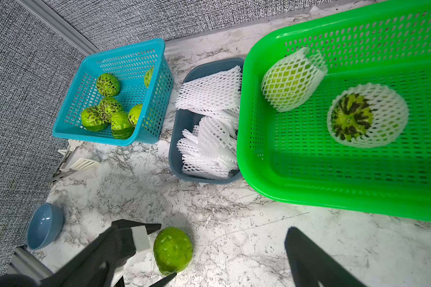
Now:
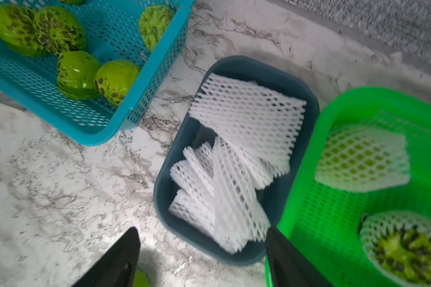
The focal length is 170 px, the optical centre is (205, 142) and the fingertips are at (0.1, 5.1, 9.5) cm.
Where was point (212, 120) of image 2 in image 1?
[188, 103]
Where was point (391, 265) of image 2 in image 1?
[348, 133]
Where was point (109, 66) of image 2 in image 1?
[133, 108]
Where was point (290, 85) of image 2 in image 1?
[230, 64]
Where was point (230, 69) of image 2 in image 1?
[195, 76]
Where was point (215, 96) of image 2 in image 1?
[187, 92]
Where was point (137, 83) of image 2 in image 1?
[143, 104]
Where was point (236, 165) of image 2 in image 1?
[211, 122]
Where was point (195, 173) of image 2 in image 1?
[190, 141]
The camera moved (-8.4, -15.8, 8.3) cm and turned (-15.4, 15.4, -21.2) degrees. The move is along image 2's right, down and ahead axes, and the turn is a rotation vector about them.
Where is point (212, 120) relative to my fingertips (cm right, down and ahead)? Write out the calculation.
Same point in image 1: (188, 103)
Lens distortion: small
Corrected for the turn = (188, 103) rotated by (15.4, -15.4, 21.2) degrees = (163, 34)
Shift in y = 34 − 120 = -86 px
Pixels from centre = 34 − 142 = -108 px
Depth = (focal length × move down − pixels from centre × move ahead) / shift = (170 × (-15.8) − (-108) × 8.3) / (-86) = (-2686 − (-896.4)) / (-86) = -1789.6 / (-86) = 20.8 cm
Right of the camera ≈ 0.8 cm
Down from the camera ≈ -2.5 cm
From the fingertips = (right, down, depth) − fingertips = (0.8, -2.5, 20.8) − (0.1, 5.1, 9.5) = (0.7, -7.6, 11.3) cm
If I closed now, would that point be between the fingertips? no
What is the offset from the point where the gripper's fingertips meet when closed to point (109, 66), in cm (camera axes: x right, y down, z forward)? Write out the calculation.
Same point in image 1: (133, 108)
Lens distortion: small
Corrected for the turn = (133, 108) rotated by (15.4, -15.4, 21.2) degrees = (91, 3)
Shift in y = 3 − 66 = -63 px
Pixels from centre = 3 − 142 = -139 px
Depth = (focal length × move down − pixels from centre × move ahead) / shift = (170 × (-15.8) − (-139) × 8.3) / (-63) = (-2686 − (-1153.7)) / (-63) = -1532.3 / (-63) = 24.3 cm
Right of the camera ≈ -13.7 cm
Down from the camera ≈ -10.2 cm
From the fingertips = (right, down, depth) − fingertips = (-13.7, -10.2, 24.3) − (0.1, 5.1, 9.5) = (-13.8, -15.3, 14.8) cm
If I closed now, would that point be between the fingertips? no
